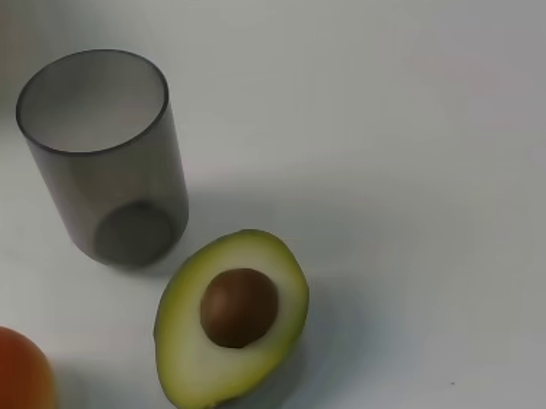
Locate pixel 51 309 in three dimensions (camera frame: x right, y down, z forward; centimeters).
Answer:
(-11.1, 5.3, 44.7)

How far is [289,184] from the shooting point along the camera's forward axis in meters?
0.496

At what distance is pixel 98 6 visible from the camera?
1.980 feet

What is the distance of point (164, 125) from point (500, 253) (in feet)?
0.614

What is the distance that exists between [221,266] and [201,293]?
0.056 ft

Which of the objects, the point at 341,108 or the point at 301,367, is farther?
the point at 341,108

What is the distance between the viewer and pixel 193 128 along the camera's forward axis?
0.526 m

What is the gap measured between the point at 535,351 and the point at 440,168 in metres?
0.123

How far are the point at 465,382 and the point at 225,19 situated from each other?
11.73 inches

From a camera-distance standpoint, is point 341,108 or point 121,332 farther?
point 341,108

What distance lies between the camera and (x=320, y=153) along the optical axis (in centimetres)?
51.0

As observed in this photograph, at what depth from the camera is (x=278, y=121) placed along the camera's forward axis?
20.81 inches

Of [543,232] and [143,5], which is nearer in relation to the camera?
[543,232]

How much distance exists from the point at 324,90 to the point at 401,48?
0.205 ft

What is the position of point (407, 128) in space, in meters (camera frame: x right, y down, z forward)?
(0.079, -0.045, 0.521)

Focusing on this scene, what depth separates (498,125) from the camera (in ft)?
1.707

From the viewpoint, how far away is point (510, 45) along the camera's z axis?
0.565m

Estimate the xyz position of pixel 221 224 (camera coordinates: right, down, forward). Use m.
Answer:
(-0.028, 0.011, 0.479)

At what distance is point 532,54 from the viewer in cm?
55.8

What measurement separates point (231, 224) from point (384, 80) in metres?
0.144

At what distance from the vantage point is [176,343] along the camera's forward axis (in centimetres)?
39.2
